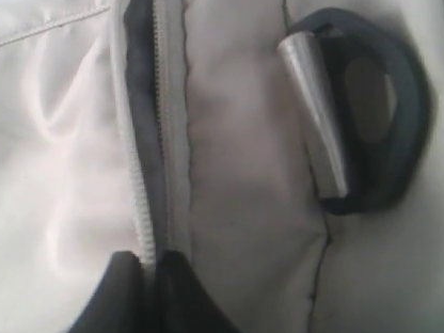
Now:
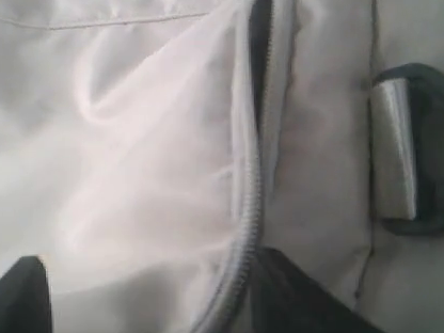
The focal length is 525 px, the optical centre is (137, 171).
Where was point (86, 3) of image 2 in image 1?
[21, 13]
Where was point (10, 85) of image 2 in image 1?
out of view
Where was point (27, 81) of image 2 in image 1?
out of view
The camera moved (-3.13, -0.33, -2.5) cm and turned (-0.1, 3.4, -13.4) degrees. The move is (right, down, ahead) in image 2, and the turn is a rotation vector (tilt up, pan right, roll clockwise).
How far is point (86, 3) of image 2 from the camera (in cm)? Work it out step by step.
Match in image 1: (21, 13)
Lens distortion: small
Without the rotation = (21, 13) rotated by (0.1, -3.4, 13.4) degrees = (29, -17)
Disparity in x = 29 - 86 = -57 px
Pixels from centre = 29 - 137 = -108 px
Depth = (focal length * move right - pixels from centre * move ahead) / disparity = (525 * (-3.13) - (-108) * (-2.5)) / (-57) = (-1643.25 - 270) / (-57) = -1913.25 / (-57) = 33.6 cm
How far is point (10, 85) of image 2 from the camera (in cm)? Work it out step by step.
Match in image 1: out of view, so can't triangulate
Depth ≈ 33.8 cm
